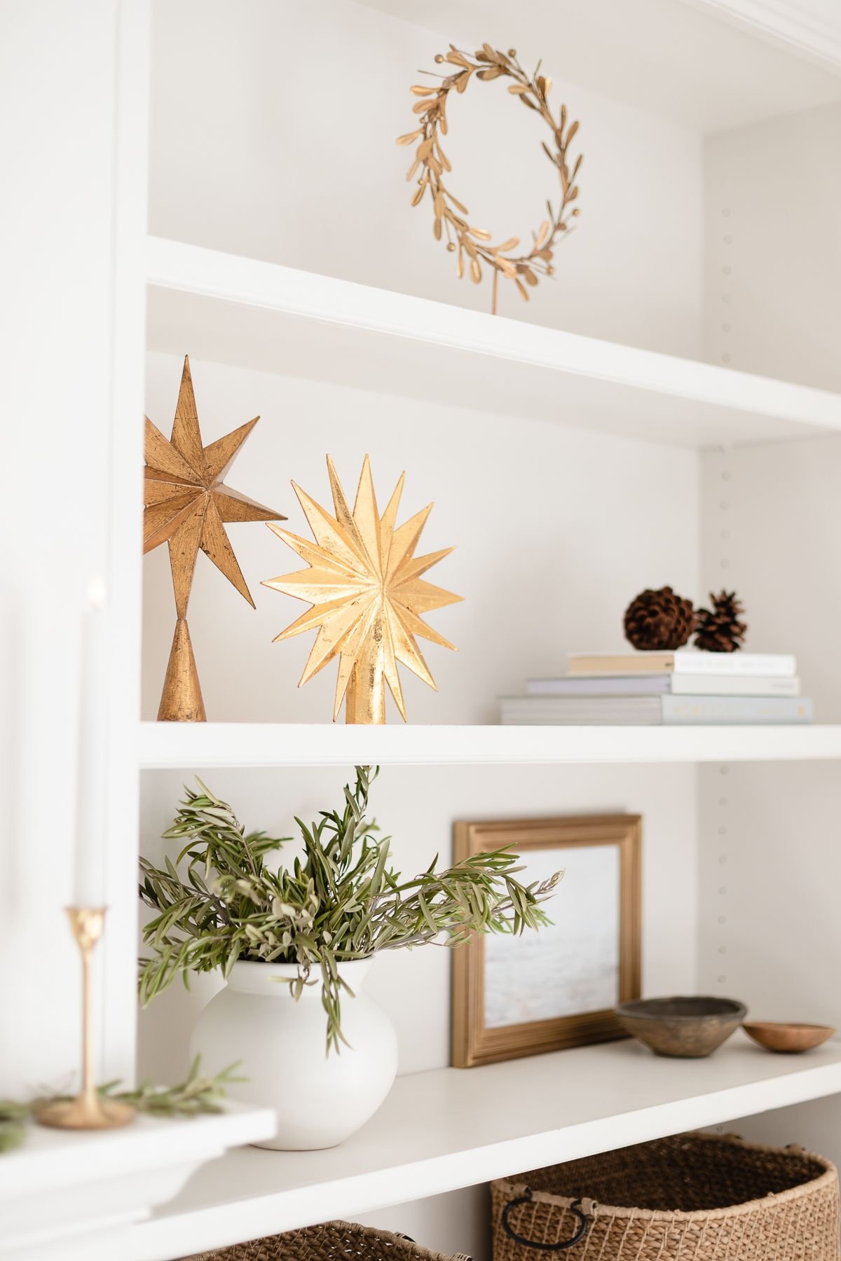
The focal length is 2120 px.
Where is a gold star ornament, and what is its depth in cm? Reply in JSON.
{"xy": [192, 527], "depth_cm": 177.5}
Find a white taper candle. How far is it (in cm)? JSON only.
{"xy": [91, 756], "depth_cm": 145.2}
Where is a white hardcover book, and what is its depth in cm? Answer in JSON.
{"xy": [667, 685], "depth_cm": 199.4}
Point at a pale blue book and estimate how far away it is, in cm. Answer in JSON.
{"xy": [653, 710], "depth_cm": 198.5}
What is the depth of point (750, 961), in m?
2.324
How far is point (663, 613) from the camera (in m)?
2.057
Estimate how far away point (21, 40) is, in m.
1.509
